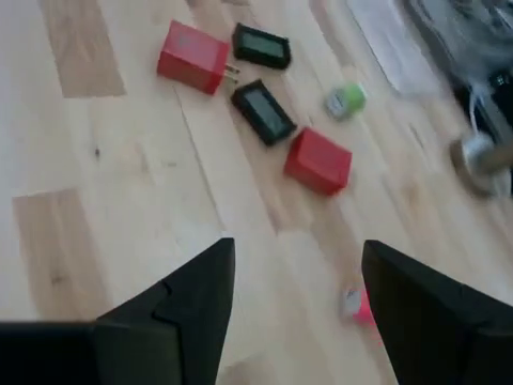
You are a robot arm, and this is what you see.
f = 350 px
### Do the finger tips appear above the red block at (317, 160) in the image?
no

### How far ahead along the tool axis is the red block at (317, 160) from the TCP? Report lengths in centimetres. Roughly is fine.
21

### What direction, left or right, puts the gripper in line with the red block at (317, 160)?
right

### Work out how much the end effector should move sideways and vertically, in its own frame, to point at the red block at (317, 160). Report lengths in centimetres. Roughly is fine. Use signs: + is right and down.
4, 3

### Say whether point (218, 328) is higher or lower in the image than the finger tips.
lower

